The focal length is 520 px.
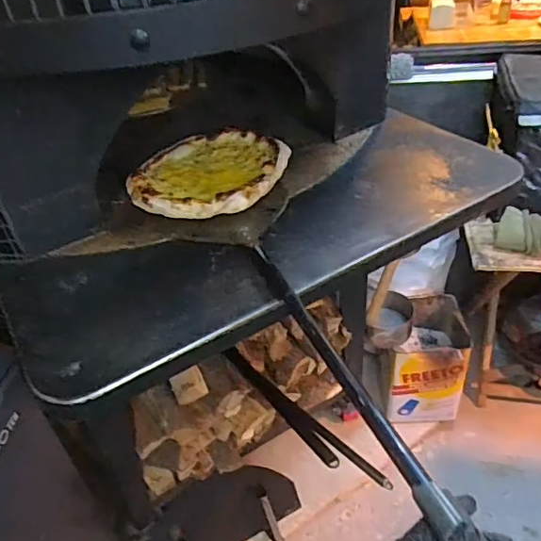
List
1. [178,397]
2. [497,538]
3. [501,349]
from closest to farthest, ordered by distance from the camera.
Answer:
[497,538] → [178,397] → [501,349]

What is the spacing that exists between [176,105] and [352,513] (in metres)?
1.24

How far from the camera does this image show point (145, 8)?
502mm

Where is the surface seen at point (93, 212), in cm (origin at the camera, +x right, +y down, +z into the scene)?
(-27.7, -9.1, 80.6)

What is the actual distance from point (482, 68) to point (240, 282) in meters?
1.32

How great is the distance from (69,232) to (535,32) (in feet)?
7.39

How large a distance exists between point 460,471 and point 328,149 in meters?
1.35

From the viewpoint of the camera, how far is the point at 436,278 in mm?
1757

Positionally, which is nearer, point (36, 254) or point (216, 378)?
point (36, 254)

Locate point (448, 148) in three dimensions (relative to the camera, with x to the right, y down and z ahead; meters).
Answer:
(0.319, -0.220, 0.953)

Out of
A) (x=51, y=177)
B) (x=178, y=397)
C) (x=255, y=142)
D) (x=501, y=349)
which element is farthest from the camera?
(x=501, y=349)

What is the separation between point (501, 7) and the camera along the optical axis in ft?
7.48

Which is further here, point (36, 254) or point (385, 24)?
point (385, 24)

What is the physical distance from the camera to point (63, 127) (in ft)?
2.38

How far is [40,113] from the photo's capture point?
700 millimetres

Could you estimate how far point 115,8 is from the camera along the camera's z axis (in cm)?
50.1

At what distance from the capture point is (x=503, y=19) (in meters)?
2.30

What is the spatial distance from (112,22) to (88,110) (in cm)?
24.6

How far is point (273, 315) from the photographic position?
2.152 feet

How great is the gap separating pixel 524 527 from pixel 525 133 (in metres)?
1.15

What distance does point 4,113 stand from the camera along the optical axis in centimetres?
67.2

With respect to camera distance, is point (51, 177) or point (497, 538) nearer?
point (497, 538)

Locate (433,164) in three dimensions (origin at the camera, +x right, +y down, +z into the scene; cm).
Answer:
(27.9, -18.2, 90.9)
